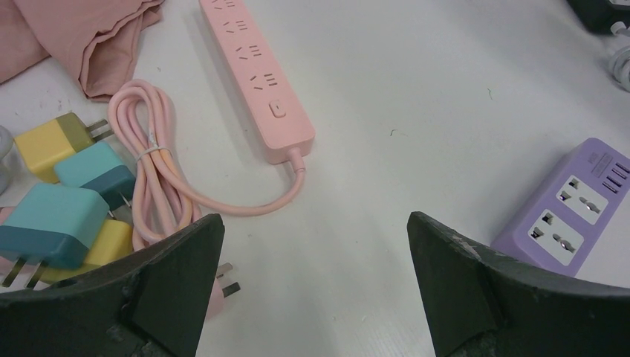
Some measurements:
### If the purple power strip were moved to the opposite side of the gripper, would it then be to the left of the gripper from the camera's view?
Yes

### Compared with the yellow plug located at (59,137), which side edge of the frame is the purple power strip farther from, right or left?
Left

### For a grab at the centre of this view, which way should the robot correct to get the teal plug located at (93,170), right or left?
Left

